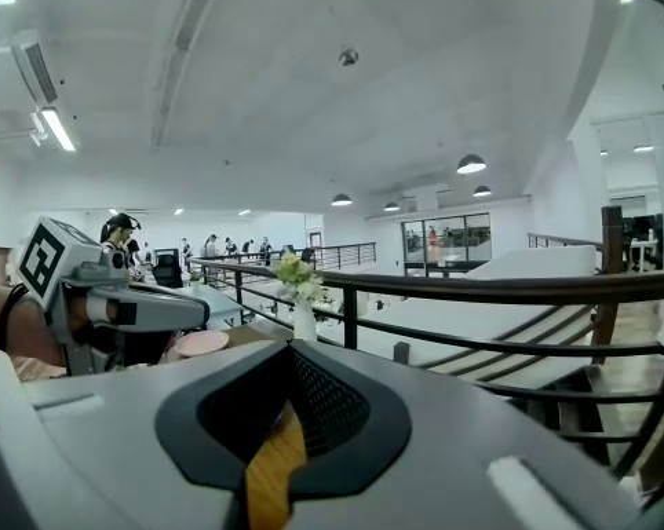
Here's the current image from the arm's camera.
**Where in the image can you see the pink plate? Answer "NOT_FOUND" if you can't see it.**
x=197, y=343

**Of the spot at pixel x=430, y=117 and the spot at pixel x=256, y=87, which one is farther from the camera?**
The spot at pixel x=430, y=117.

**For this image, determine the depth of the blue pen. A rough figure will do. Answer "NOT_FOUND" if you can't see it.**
NOT_FOUND

